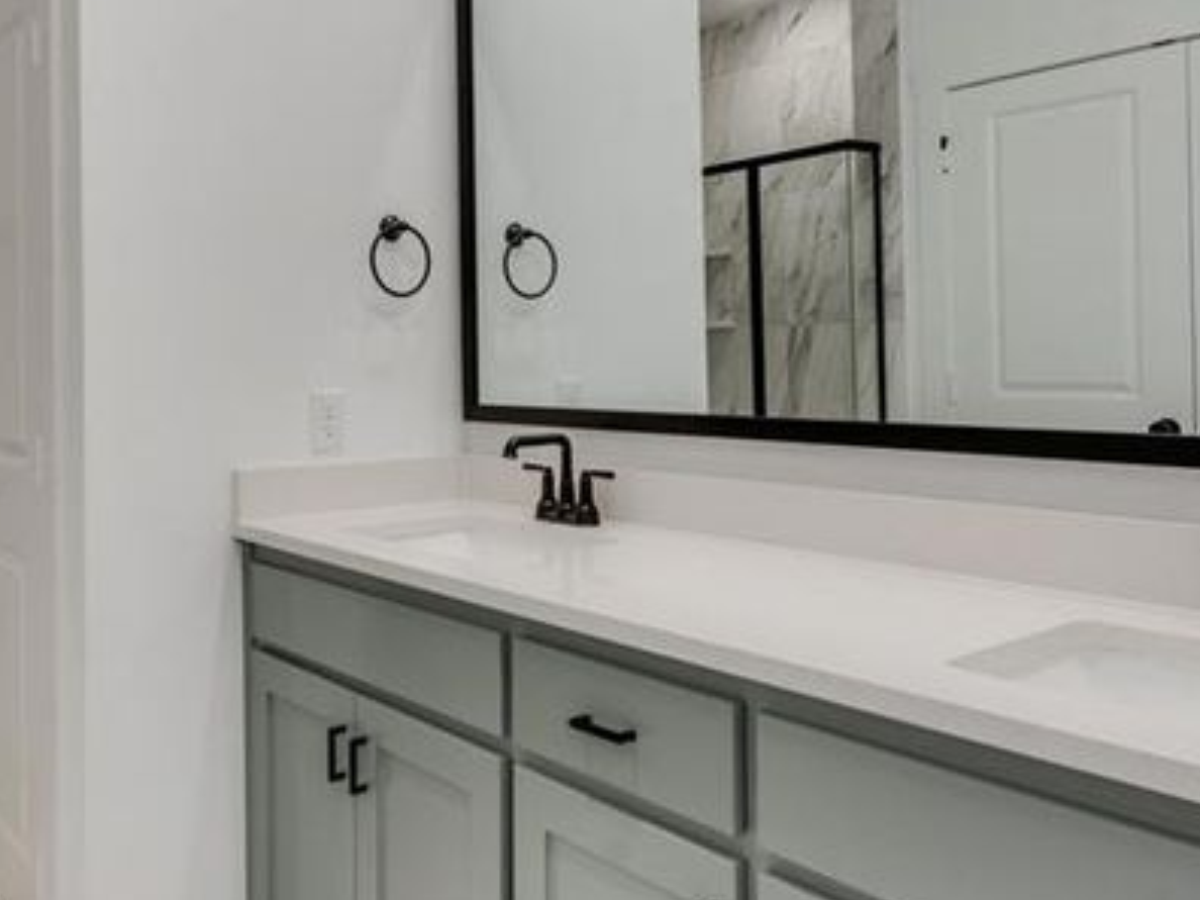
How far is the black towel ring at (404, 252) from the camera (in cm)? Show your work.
Endpoints: (396, 213), (396, 300)
Actual size ≈ 17.6 cm
Size in pixels = 300 - 213 = 87 px
Focal length ≈ 1170 px
Depth = focal length × actual size / size in pixels = 1170 × 17.6 / 87 = 236.7 cm
